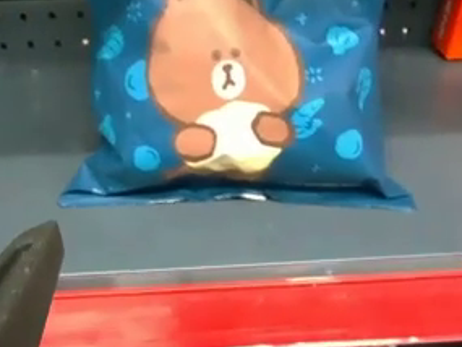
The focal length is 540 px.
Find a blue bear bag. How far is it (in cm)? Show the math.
Location: (239, 102)
Edges: (92, 84), (376, 87)
Span in the image = √((376 − 92)² + (87 − 84)²) = 284 px
True span ≈ 15.4 cm
Distance from the camera = focal length × true span ÷ span in the image = 540 × 15.4 ÷ 284 = 29.3 cm
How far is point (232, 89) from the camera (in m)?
0.268
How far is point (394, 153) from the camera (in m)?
0.352
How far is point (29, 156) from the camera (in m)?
0.357
